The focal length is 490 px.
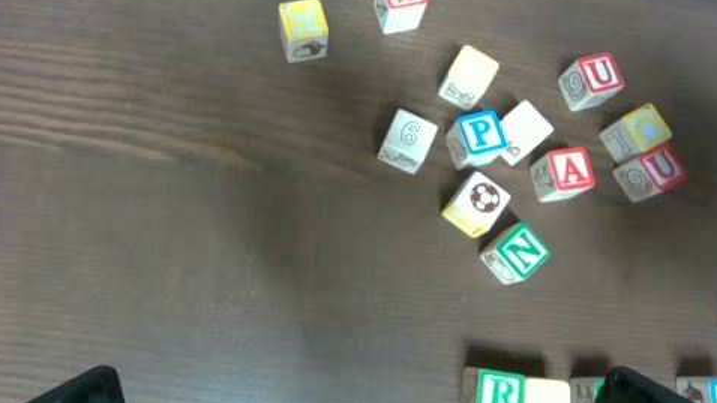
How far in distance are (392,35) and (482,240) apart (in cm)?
17.5

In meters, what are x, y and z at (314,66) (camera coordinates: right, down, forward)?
(-0.034, -0.101, 0.373)

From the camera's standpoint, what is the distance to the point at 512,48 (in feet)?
1.315

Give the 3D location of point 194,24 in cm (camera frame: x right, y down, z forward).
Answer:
(-12.4, -13.3, 37.0)

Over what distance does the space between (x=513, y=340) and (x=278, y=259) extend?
17.2cm

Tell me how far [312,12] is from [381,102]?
0.080 m

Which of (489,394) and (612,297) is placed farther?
(612,297)

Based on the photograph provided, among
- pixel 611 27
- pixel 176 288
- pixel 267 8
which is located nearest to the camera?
pixel 176 288

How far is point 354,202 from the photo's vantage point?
347 millimetres

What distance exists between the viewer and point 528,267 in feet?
1.048

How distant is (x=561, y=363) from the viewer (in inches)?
13.19

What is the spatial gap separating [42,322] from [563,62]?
426mm

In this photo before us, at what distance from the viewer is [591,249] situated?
36.1 centimetres

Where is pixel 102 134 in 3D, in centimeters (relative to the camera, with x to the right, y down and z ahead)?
(-17.8, -4.7, 33.8)

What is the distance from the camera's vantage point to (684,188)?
38.6cm

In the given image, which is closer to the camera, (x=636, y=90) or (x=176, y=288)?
(x=176, y=288)

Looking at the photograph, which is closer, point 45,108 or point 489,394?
point 489,394

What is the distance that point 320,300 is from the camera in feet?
1.068

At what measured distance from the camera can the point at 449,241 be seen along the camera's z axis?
0.348 m

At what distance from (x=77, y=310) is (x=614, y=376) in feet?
1.033

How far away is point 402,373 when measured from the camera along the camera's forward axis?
31.9 centimetres

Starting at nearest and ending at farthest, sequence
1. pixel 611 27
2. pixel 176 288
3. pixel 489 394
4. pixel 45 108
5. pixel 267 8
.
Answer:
pixel 489 394, pixel 176 288, pixel 45 108, pixel 267 8, pixel 611 27

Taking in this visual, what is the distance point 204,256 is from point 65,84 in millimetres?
160
